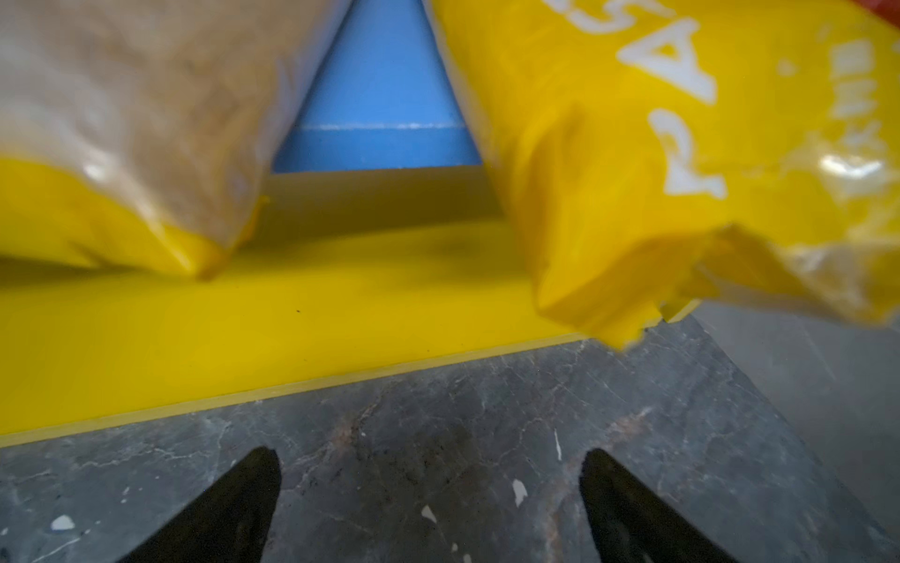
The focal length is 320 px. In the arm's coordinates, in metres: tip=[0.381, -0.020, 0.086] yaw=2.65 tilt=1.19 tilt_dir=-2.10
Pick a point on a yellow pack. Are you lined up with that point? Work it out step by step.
Yellow pack: pixel (686, 133)
Going straight down, the gripper lands at: (413, 507)
Offset right in the image ≈ 0.030 m
Offset up in the image ≈ 0.020 m
Image right, in the arm's axes = (cos(yaw), sin(yaw)) = (cos(2.65), sin(2.65)) = (-0.882, 0.472)
Image up, in the arm's axes = (-sin(yaw), cos(yaw)) = (-0.472, -0.882)
Move = offset right × image right + offset up × image up = 0.030 × (-0.882, 0.472) + 0.020 × (-0.472, -0.882) = (-0.036, -0.003) m
New position = tip + move = (0.381, -0.020) + (-0.036, -0.003) = (0.345, -0.023) m
Length of the move = √((-0.036)² + (-0.003)²) = 0.036 m
Lined up (within 0.02 m)? 0.036 ≥ 0.02, so no
